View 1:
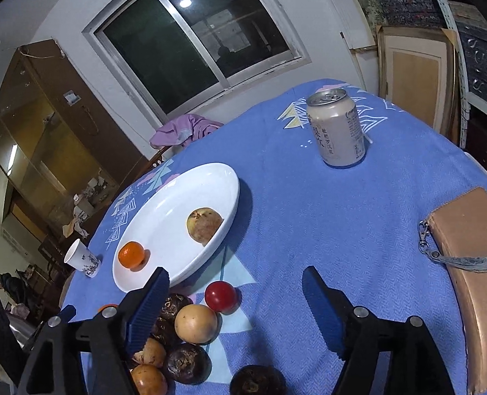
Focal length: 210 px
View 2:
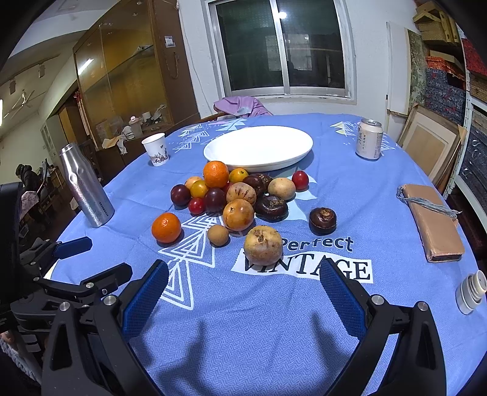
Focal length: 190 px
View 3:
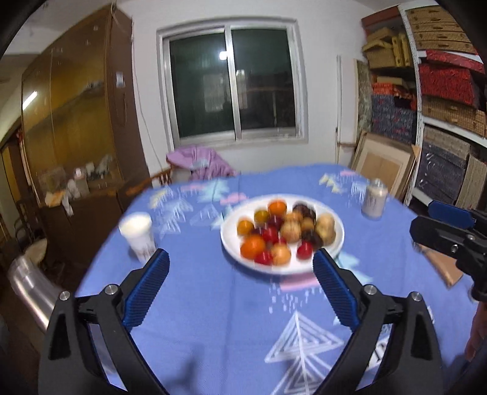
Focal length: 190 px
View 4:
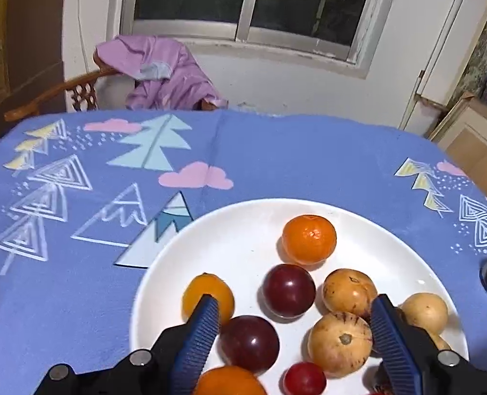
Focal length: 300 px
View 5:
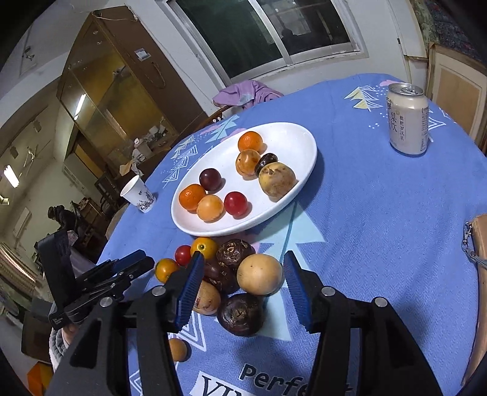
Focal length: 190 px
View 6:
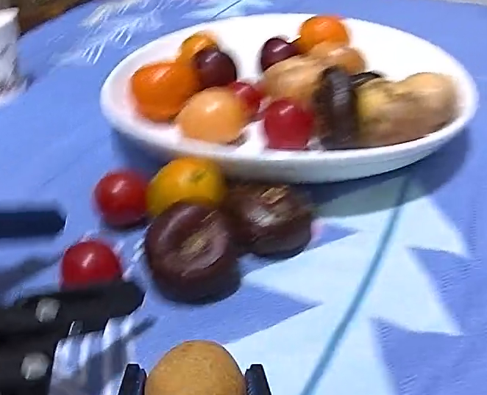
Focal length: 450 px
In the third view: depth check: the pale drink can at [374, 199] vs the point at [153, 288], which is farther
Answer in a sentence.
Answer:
Of the pale drink can at [374, 199] and the point at [153, 288], the more distant from the viewpoint is the pale drink can at [374, 199].
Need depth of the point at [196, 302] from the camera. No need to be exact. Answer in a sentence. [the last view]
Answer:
The camera depth at the point at [196, 302] is 8 inches.
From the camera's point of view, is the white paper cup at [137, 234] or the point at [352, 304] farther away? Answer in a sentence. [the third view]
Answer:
Of the point at [352, 304] and the white paper cup at [137, 234], the one sitting further away is the white paper cup at [137, 234].
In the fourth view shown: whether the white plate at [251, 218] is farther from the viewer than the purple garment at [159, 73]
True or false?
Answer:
false
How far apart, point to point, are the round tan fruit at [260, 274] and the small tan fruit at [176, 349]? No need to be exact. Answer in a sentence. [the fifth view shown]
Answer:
Taking depth into account, the round tan fruit at [260, 274] and the small tan fruit at [176, 349] are 5 inches apart.
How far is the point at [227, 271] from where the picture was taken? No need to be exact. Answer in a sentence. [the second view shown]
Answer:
Measured from the camera, the point at [227, 271] is 8 inches away.
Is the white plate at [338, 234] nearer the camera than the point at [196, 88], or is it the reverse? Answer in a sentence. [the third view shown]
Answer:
Looking at the white plate at [338, 234] and the point at [196, 88], what sits nearer the lens is the white plate at [338, 234].
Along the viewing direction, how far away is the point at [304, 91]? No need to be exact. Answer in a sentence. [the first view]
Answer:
The camera depth at the point at [304, 91] is 19 inches.
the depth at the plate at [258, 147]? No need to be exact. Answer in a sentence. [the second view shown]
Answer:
The plate at [258, 147] lies at roughly 18 inches from the camera.
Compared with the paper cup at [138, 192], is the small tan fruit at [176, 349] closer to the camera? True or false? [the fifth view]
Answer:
true
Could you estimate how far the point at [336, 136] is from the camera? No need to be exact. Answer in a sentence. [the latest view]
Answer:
The distance from the camera to the point at [336, 136] is 10 inches.
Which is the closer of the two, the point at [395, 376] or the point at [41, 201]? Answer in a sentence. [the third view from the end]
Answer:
The nearer to the camera, of the point at [395, 376] and the point at [41, 201], is the point at [395, 376].
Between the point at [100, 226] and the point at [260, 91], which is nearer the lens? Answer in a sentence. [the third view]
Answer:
For the point at [260, 91] versus the point at [100, 226], closer to the camera is the point at [100, 226].
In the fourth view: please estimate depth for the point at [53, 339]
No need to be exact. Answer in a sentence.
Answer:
The camera depth at the point at [53, 339] is 7 inches.
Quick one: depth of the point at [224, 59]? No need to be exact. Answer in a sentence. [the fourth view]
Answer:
The camera sees the point at [224, 59] at a depth of 47 inches.
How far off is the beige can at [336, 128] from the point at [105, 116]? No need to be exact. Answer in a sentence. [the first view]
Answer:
The Euclidean distance from the point at [105, 116] to the beige can at [336, 128] measures 62 inches.
